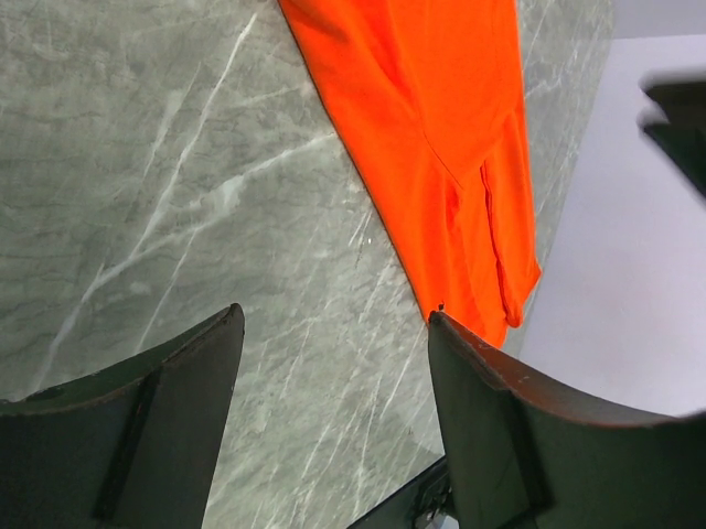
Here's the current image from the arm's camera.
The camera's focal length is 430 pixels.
Along the viewing direction, how far away is the t-shirt at (441,121)? Use m. Return JSON. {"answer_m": 0.316}
From the camera's point of view, how much farther is the spot at pixel (316,289) than the spot at pixel (195,303)? Use m. Return JSON. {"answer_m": 0.066}
I'd like to know the distance between the spot at pixel (316,239) and the pale wall at (618,276). Use m. Return JSON. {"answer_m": 0.679}
Let me know the depth of the pale wall at (618,276). Use m. Return JSON. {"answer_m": 0.731}
Which is at less depth: the spot at pixel (298,464) or the spot at pixel (18,141)? Return JSON. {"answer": "spot at pixel (18,141)"}
does the spot at pixel (444,65) exceed 0.1 metres in distance from the camera
Return JSON. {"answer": true}
The spot at pixel (18,141) and the t-shirt at (441,121): distance? Use m. Return JSON. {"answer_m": 0.260}
